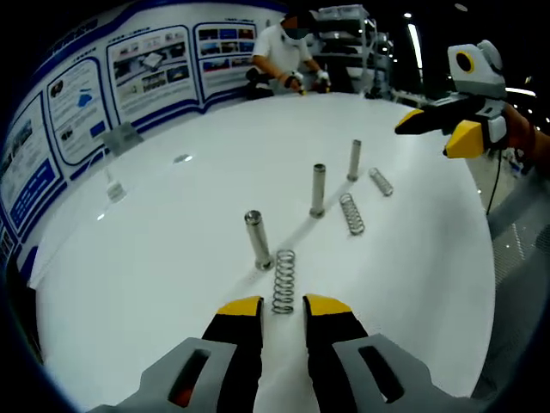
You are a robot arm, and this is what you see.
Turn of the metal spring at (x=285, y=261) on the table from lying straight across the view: 86°
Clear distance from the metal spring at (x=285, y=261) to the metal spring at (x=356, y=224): 6.2 centimeters
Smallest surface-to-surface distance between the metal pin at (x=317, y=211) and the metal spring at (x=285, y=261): 4.9 centimeters
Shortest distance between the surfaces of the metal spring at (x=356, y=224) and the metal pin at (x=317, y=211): 2.2 centimeters
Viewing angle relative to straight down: 50°
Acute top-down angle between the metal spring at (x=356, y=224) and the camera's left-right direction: 88°
